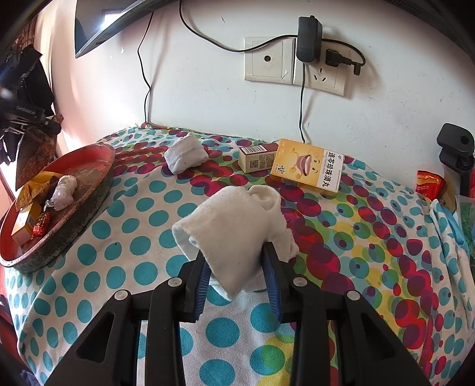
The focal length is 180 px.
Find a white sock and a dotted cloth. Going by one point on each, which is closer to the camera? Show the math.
White sock: at (187, 153), depth ≈ 25.4 cm
Dotted cloth: at (375, 239), depth ≈ 17.2 cm
Compare the depths: 17.2 < 25.4
Closer to the camera: dotted cloth
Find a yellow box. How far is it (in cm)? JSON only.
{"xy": [314, 168], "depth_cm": 21.0}
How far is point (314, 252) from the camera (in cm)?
16.8
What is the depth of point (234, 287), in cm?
10.6
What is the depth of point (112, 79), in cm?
39.1
